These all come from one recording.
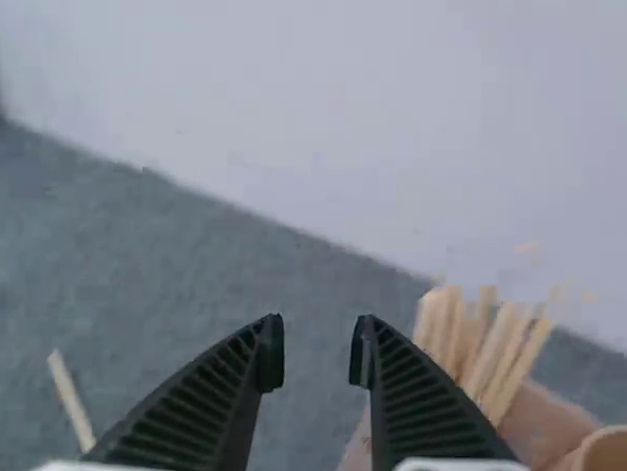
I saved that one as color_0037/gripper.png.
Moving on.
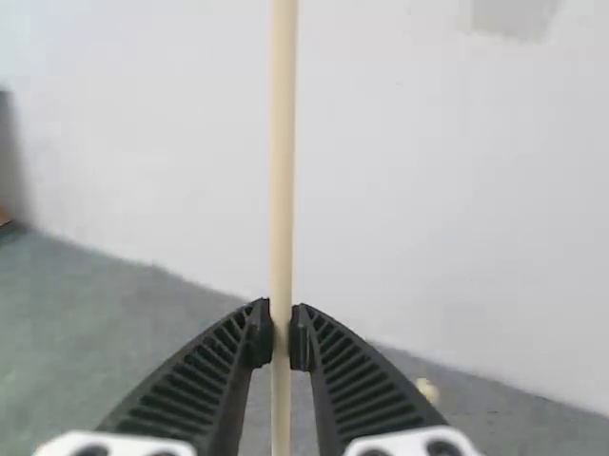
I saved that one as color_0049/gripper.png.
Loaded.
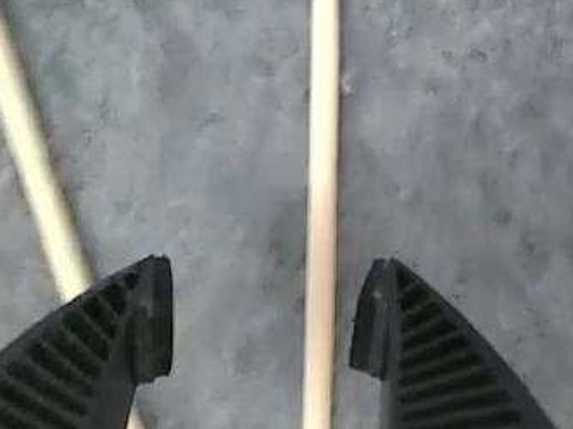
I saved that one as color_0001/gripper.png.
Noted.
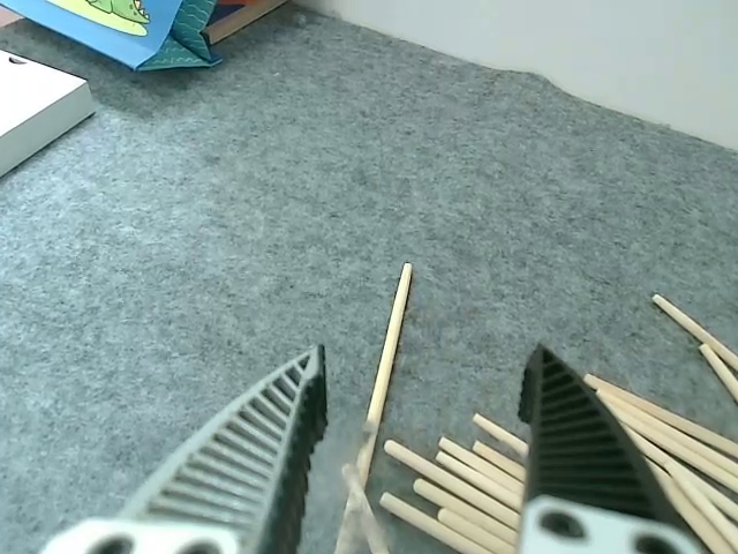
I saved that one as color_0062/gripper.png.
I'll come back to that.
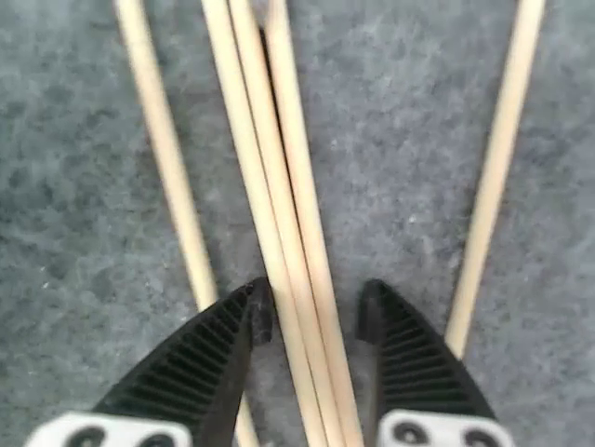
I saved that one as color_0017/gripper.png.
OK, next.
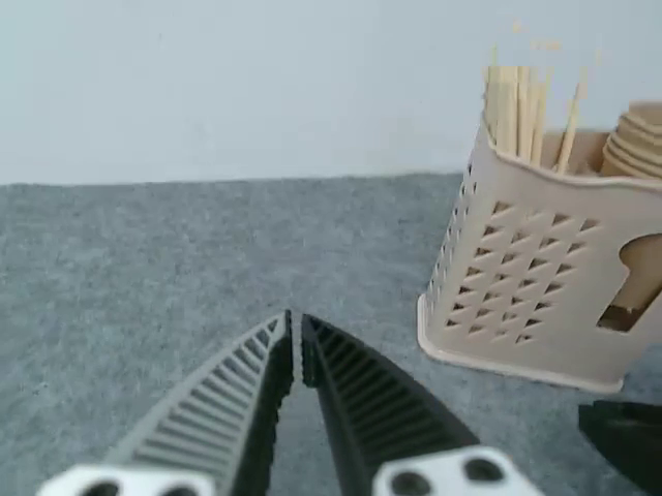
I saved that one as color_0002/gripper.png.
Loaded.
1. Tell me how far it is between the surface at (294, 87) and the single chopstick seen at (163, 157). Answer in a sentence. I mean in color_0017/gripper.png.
As the crow flies, the surface at (294, 87) to the single chopstick seen at (163, 157) is 37 mm.
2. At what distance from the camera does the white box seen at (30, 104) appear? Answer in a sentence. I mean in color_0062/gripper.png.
The range from the camera to the white box seen at (30, 104) is 300 mm.
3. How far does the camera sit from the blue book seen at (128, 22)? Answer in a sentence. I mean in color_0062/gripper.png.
Looking through the camera, the blue book seen at (128, 22) is about 340 mm away.
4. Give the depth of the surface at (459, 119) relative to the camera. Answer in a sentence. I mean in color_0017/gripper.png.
From the lens, the surface at (459, 119) is about 111 mm away.
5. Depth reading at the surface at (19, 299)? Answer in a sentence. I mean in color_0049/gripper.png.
The depth of the surface at (19, 299) is 450 mm.
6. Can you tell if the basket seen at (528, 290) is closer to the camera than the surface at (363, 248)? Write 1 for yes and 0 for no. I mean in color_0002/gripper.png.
1
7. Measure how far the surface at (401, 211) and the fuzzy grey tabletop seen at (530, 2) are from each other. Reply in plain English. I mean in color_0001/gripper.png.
Straight-line distance, the surface at (401, 211) to the fuzzy grey tabletop seen at (530, 2): 52 mm.
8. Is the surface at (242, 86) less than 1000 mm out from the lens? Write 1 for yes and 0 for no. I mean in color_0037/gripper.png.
1
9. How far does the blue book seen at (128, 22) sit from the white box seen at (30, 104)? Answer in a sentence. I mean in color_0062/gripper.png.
The real-world distance between the white box seen at (30, 104) and the blue book seen at (128, 22) is approximately 86 mm.
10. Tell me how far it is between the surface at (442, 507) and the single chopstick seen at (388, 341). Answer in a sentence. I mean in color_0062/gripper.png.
Measured point to point, the surface at (442, 507) and the single chopstick seen at (388, 341) are 75 mm apart.
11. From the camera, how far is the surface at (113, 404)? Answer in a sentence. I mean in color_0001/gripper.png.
The distance between the lens and the surface at (113, 404) is 105 mm.
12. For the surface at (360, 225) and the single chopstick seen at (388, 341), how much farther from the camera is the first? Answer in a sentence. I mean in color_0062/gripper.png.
Depth-wise, the surface at (360, 225) exceeds the single chopstick seen at (388, 341) by 55 mm.
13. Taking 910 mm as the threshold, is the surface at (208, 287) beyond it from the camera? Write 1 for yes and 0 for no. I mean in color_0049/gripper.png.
0
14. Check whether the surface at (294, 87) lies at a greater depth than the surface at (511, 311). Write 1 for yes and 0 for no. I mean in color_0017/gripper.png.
0
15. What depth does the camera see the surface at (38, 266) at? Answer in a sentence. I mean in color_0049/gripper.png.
The surface at (38, 266) sits 492 mm from the camera.
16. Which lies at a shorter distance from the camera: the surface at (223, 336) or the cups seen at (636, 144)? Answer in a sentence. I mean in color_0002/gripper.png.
Of the surface at (223, 336) and the cups seen at (636, 144), the lower depth value goes to the cups seen at (636, 144).
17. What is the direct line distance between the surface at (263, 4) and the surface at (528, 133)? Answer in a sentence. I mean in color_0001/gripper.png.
The surface at (263, 4) and the surface at (528, 133) are 62 mm apart.
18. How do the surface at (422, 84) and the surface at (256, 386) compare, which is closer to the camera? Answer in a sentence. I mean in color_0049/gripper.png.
Of the surface at (422, 84) and the surface at (256, 386), nearest the camera position is the surface at (422, 84).
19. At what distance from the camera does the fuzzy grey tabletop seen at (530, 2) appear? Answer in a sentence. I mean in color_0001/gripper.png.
Along the camera's viewing axis, the fuzzy grey tabletop seen at (530, 2) is 165 mm out.
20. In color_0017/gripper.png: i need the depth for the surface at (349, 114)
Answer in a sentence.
The surface at (349, 114) has a depth from the camera of 108 mm.
